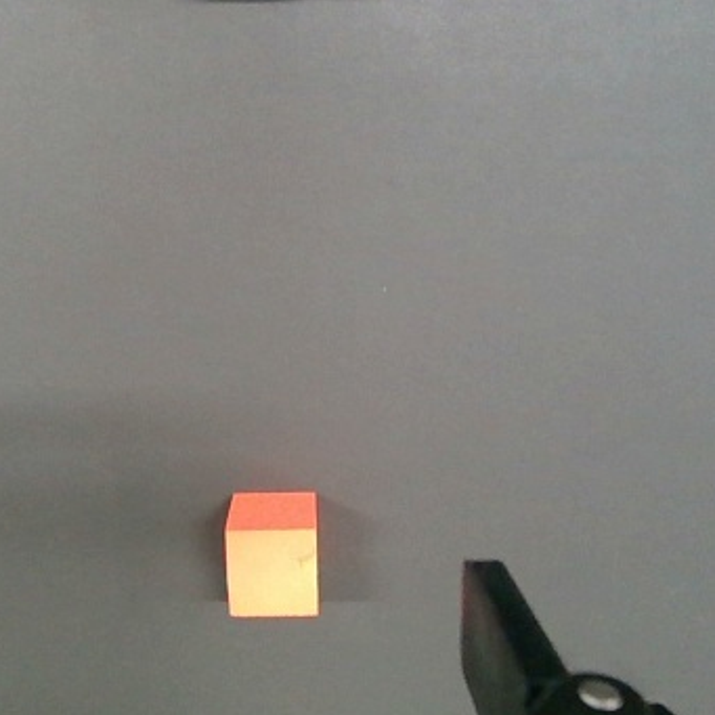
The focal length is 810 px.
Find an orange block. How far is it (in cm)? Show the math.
Location: (271, 525)
Edges: (271, 493), (271, 615)
Apparent size = 615 - 493 = 122 px
Actual size: about 8.1 cm
Depth = focal length * actual size / apparent size = 810 * 8.1 / 122 = 53.8 cm
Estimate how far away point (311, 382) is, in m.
0.573
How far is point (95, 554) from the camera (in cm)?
60.6
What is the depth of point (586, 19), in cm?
51.9
